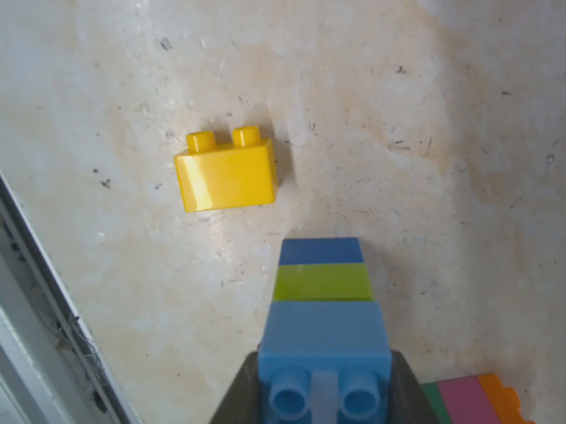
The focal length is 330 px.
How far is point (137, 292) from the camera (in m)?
0.14
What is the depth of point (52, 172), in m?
0.12
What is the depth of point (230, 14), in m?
0.11
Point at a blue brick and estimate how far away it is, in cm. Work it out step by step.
Position in the image: (325, 250)
Opposite edges: (281, 252), (360, 249)
Span in the image = √((360 - 281)² + (252 - 249)²) = 79 px
Actual span ≈ 2.9 cm
Distance = focal length · actual span / span in the image = 330 · 2.9 / 79 = 12.1 cm
